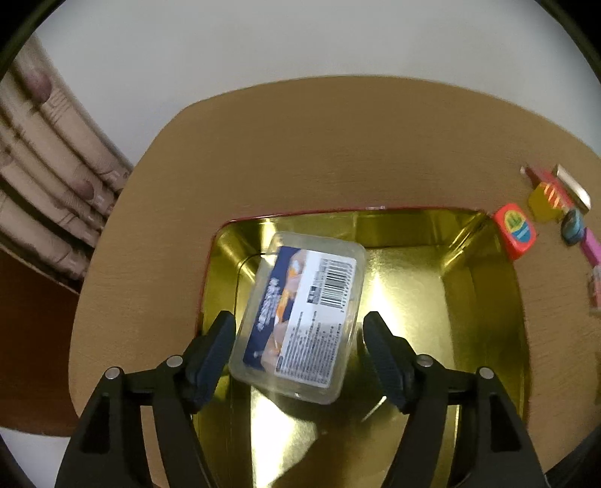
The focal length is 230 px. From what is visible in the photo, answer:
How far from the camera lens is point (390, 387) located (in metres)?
0.074

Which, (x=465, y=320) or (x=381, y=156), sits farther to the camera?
(x=381, y=156)

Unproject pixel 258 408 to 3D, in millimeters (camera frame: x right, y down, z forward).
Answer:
(-27, 101, 129)

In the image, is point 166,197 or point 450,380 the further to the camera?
point 166,197

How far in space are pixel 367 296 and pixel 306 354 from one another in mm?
59

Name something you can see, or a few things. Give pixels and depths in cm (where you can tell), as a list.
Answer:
- clear plastic toothpick box (304, 312)
- gold-lined red tin (485, 300): 12.4 cm

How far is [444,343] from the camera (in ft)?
0.412

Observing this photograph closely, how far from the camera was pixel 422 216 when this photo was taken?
0.130m

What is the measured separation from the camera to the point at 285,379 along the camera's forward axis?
0.350 feet

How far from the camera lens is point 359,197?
0.201 m

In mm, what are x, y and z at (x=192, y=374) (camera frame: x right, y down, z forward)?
(-39, 43, 70)

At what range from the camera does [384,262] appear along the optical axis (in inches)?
6.08

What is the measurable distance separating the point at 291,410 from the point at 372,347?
0.244 ft

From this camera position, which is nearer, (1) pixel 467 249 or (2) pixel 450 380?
(2) pixel 450 380

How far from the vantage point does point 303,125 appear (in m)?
0.265

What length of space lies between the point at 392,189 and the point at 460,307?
0.401ft

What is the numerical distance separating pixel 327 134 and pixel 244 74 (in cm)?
26.9

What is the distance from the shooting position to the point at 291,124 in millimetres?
269
